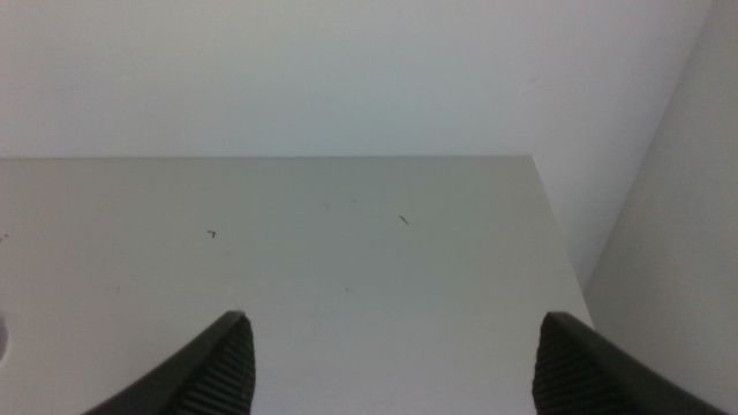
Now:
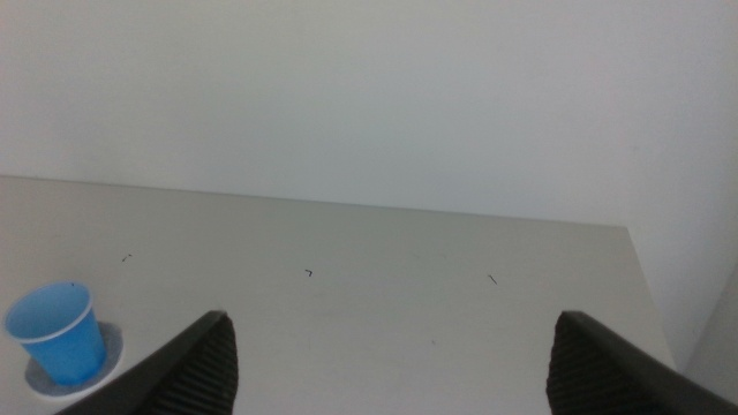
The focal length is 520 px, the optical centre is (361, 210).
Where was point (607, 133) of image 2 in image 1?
[501, 64]
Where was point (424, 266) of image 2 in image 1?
[333, 218]
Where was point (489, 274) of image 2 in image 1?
[397, 218]
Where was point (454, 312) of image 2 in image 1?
[365, 261]
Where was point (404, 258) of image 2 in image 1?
[311, 211]
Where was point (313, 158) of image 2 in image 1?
[203, 114]
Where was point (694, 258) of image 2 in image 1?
[590, 179]
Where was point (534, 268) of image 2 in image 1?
[440, 206]
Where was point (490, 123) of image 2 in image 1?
[386, 62]
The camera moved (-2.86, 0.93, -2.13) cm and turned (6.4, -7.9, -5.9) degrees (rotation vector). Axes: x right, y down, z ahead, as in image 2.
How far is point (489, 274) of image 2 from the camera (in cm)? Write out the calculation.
In image 1: (397, 218)
Lens distortion: small
Without the rotation = (397, 218) rotated by (-6.4, 7.9, 5.9) degrees = (467, 285)
Shift in x = 467 - 489 = -22 px
Pixels from centre = 467 - 361 = 106 px
Depth = (focal length * move right - pixels from centre * move ahead) / shift = (520 * (-2.86) - 106 * (-2.13)) / (-22) = (-1487.2 - (-225.78)) / (-22) = -1261.42 / (-22) = 57.3 cm
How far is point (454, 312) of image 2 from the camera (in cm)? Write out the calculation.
In image 1: (365, 261)
Lens distortion: small
Without the rotation = (365, 261) rotated by (-6.4, 7.9, 5.9) degrees = (429, 325)
Shift in x = 429 - 454 = -25 px
Pixels from centre = 429 - 361 = 68 px
Depth = (focal length * move right - pixels from centre * move ahead) / shift = (520 * (-2.86) - 68 * (-2.13)) / (-25) = (-1487.2 - (-144.84)) / (-25) = -1342.36 / (-25) = 53.7 cm
